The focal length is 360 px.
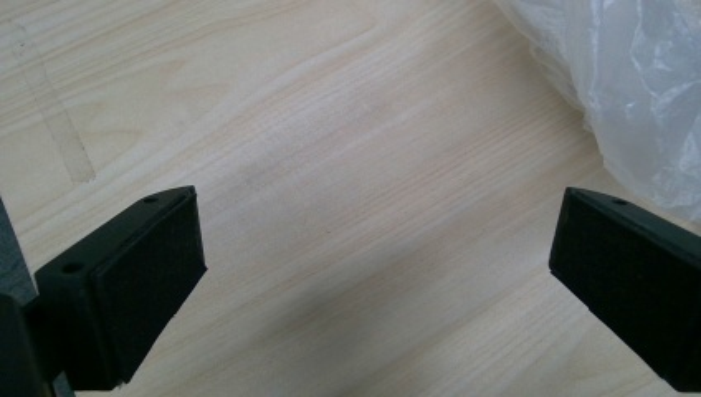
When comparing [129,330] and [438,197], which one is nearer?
[129,330]

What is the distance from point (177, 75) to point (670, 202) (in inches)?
7.05

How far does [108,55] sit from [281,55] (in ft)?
0.252

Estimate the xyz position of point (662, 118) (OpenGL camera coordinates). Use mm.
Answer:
(75, 20, -86)

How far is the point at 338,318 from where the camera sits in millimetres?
132

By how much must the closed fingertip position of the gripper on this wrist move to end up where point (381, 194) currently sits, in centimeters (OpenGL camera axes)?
(0.2, 0.4, -3.1)

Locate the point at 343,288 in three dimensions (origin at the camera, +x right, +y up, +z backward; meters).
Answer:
(-0.003, -0.033, -0.134)

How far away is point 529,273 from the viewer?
136 millimetres

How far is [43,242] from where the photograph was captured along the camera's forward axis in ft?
0.451

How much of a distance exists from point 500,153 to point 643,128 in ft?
0.195

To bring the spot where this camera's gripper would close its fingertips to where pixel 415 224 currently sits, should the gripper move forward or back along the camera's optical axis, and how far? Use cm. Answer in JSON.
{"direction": "forward", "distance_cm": 2.9}

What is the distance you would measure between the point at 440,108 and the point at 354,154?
0.042m

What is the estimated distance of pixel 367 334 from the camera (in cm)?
13.0

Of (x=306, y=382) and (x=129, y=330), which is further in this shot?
(x=306, y=382)

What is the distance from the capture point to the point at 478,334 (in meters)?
0.131

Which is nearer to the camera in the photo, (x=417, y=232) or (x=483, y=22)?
(x=417, y=232)

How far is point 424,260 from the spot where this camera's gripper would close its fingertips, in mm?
38

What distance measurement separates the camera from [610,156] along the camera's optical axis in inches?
3.57

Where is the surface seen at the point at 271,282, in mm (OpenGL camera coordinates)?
(-30, -31, -135)

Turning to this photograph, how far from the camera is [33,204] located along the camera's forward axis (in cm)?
14.1

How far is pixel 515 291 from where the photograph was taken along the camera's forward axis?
134 millimetres

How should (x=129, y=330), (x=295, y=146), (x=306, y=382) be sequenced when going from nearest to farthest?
(x=129, y=330), (x=306, y=382), (x=295, y=146)

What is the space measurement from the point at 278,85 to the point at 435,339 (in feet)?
0.394

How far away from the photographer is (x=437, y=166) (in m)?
0.146

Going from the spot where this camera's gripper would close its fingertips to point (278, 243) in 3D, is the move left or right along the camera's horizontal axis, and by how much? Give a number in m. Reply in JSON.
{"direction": "left", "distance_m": 0.038}

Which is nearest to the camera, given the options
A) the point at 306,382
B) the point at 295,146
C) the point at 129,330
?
the point at 129,330

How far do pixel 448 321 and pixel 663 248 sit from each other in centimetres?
7.9
